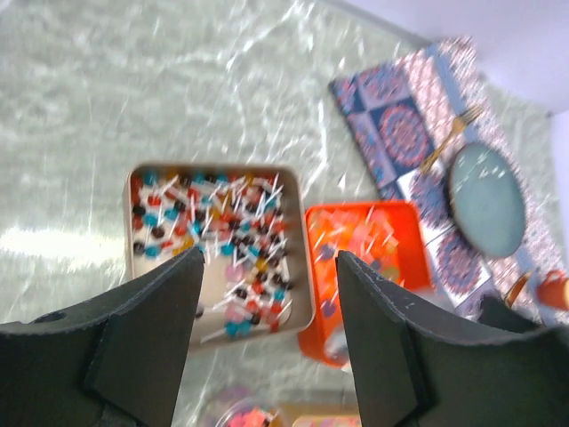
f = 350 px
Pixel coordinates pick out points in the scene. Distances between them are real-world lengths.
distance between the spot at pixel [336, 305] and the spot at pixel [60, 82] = 40.5 cm
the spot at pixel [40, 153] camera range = 33.8 cm
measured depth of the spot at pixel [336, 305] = 45.1 cm
